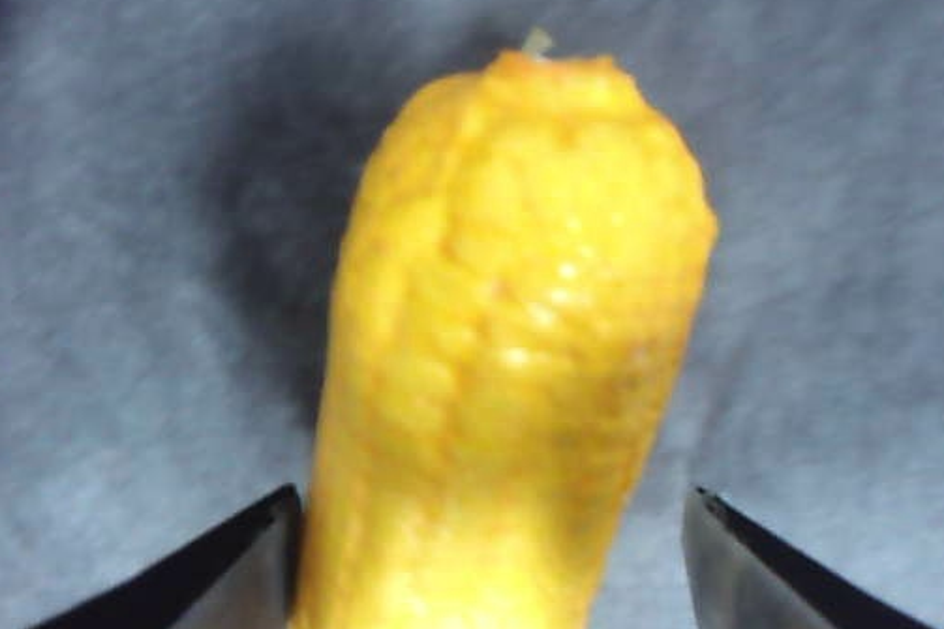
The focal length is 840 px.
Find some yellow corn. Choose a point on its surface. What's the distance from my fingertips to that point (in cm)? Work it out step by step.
Where the fingertips would meet: pixel (505, 507), depth ≈ 13.4 cm
Yellow corn: pixel (532, 235), depth ≈ 8.9 cm
Forward = object depth - fingertip depth = 8.9 - 13.4 = -4.5 cm
Right of the fingertips ≈ 0.3 cm
Down from the fingertips ≈ -3.7 cm
Straight-line distance = √(forward² + right² + down²) = √((-4.5)² + 0.3² + (-3.7)²) = 5.8 cm
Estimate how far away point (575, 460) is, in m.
0.10
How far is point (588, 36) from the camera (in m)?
0.12
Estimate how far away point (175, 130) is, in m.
0.13
